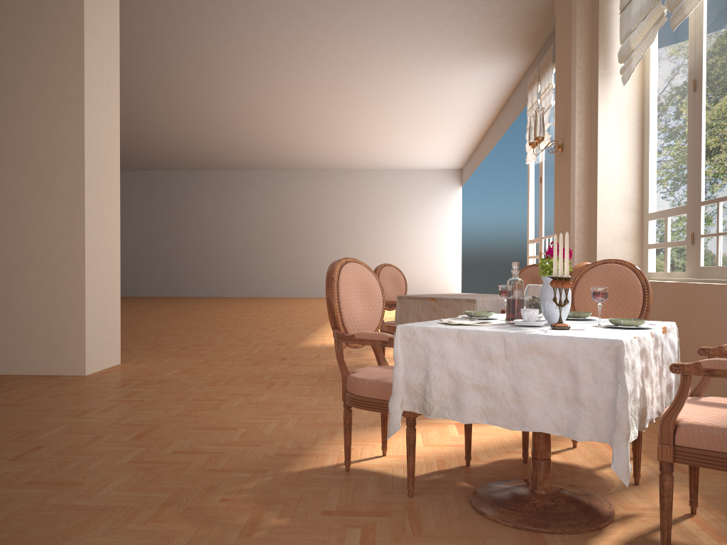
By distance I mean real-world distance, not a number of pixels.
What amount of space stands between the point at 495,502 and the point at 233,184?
18552 millimetres

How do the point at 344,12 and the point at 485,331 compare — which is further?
the point at 344,12

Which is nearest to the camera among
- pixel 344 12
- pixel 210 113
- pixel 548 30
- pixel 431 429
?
pixel 431 429

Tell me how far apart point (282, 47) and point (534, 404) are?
802cm

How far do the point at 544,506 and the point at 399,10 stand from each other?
673cm

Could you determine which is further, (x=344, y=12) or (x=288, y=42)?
(x=288, y=42)

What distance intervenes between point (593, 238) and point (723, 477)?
107 inches

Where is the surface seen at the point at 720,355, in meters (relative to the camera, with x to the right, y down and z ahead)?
(1.24, 0.26, 2.19)

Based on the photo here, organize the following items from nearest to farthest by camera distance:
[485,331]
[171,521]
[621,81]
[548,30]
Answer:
1. [485,331]
2. [171,521]
3. [621,81]
4. [548,30]

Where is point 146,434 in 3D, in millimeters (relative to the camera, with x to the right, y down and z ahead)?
(-1145, 816, 3324)

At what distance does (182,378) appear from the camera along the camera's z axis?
5.03 meters

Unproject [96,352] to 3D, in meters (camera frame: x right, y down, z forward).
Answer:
(-2.27, 0.61, 5.34)

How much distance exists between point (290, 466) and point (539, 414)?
4.22 feet

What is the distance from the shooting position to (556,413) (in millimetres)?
1905

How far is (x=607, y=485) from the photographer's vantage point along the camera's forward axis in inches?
101

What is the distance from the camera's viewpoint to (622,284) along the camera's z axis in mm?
2999

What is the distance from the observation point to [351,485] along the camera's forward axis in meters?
2.55

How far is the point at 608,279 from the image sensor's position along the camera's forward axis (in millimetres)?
3045

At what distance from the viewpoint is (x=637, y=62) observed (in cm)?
452

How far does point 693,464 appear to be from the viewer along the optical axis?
1.82 meters

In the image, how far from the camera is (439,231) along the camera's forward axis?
1955 cm

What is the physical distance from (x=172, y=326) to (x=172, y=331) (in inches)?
36.1

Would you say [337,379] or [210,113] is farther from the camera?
[210,113]
